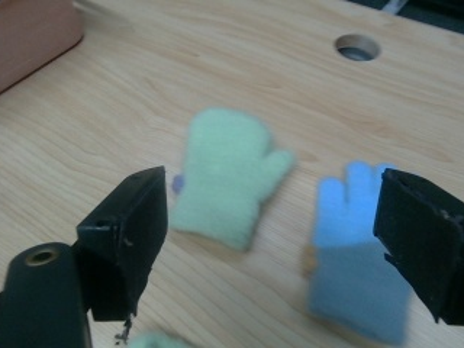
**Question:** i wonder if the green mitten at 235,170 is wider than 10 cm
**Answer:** No

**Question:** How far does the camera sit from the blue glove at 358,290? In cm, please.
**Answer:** 18.6 cm

